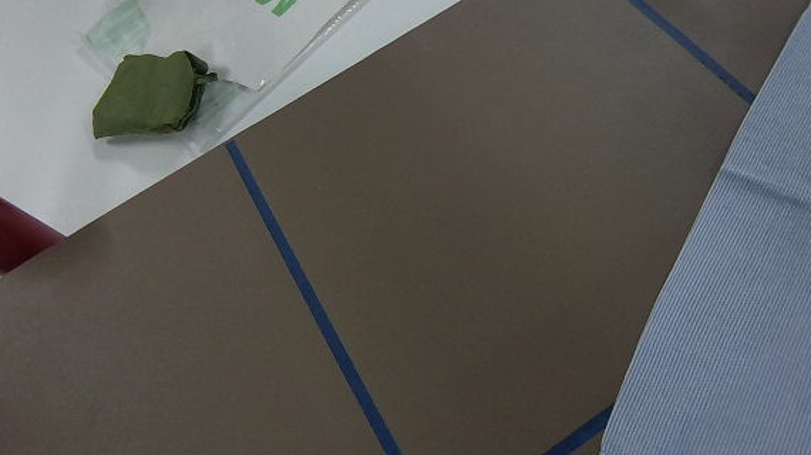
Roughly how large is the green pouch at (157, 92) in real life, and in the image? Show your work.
True span ≈ 12.7 cm
Edge pixels: (100, 97), (203, 89)
Span in the image = √((203 - 100)² + (97 - 89)²) = 103 px
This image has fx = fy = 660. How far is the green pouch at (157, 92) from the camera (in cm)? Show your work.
Distance from the camera = focal length × true span / span in the image = 660 × 12.7 / 103 = 81.4 cm
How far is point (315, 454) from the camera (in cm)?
48.6
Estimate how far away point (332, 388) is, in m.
0.508
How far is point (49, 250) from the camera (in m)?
0.616
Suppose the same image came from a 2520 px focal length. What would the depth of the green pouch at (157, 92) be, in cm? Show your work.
Distance from the camera = focal length × true span / span in the image = 2520 × 12.7 / 103 = 310.7 cm
